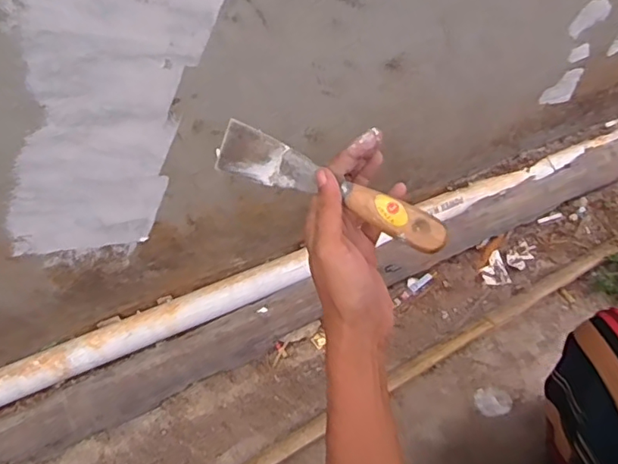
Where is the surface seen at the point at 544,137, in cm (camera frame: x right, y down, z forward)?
(39.0, -15.6, 92.3)

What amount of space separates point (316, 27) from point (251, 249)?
1.211 feet

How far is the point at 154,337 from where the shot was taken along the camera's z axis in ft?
2.55

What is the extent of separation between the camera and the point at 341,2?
504 mm

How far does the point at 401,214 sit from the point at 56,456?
61.3 centimetres

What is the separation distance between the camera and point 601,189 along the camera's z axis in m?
0.94

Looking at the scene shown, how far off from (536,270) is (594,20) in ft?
1.24

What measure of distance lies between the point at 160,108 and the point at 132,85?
0.04 metres

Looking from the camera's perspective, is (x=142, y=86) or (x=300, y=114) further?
(x=300, y=114)

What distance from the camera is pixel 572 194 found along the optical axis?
92.5 centimetres

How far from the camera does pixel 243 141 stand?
0.40 meters

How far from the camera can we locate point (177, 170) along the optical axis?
0.59 metres

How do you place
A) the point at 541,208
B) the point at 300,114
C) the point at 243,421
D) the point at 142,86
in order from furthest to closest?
the point at 541,208
the point at 243,421
the point at 300,114
the point at 142,86

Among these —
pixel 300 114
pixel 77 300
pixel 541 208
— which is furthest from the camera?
pixel 541 208

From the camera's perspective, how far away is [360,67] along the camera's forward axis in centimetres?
58.4

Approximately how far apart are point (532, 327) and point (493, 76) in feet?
1.26

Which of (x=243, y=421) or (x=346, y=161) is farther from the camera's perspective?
(x=243, y=421)

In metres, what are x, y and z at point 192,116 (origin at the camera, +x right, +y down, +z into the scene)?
(-0.112, -0.111, 0.538)

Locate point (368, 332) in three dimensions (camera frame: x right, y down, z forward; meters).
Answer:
(0.040, 0.067, 0.372)

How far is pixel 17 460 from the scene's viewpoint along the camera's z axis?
2.357 feet

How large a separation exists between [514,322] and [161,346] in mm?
528

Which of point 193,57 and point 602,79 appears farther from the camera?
point 602,79

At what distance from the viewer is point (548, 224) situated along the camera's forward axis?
3.033 feet
